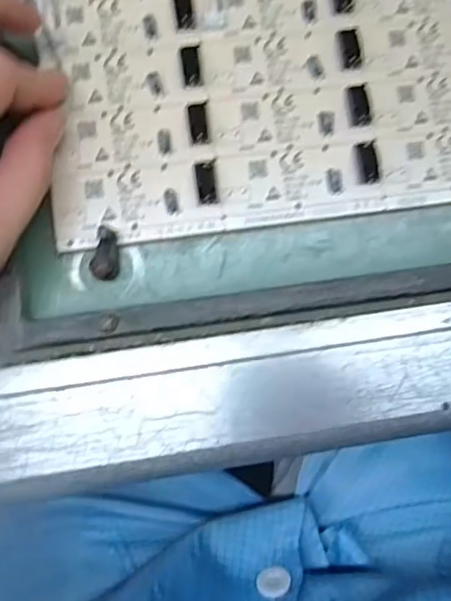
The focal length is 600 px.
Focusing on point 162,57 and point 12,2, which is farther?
point 162,57

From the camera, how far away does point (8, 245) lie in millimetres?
205

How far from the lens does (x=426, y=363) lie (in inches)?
8.76

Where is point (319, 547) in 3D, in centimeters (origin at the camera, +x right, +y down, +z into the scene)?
(6.2, 15.9, 39.3)

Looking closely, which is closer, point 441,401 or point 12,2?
point 12,2

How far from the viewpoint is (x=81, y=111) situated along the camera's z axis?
0.24m

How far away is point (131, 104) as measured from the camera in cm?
23.8

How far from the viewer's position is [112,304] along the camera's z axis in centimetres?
23.7

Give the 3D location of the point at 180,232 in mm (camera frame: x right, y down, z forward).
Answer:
(-17, -27, 237)

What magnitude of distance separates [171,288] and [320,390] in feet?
0.23

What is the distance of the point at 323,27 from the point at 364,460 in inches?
11.55

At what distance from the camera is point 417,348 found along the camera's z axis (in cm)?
22.3

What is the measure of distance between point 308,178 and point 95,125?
0.09m

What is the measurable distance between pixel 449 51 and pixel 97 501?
384mm

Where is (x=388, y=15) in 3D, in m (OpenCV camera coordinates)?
(0.068, -0.119, 0.237)

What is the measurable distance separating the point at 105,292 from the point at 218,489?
0.915ft

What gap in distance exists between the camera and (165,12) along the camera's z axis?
23.8 cm

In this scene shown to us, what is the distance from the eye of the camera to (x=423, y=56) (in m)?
0.24

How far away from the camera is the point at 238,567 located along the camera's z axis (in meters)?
0.36

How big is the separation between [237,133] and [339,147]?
1.65 inches
